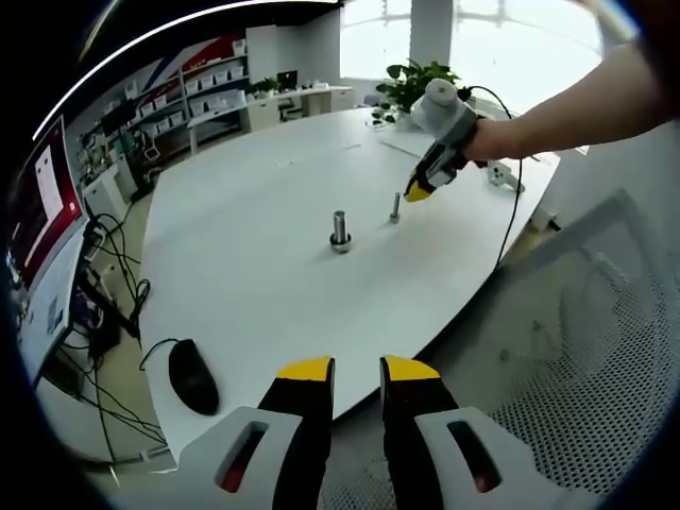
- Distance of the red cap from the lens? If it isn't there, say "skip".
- skip
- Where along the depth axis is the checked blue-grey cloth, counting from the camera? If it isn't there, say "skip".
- skip
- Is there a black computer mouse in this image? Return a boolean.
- True
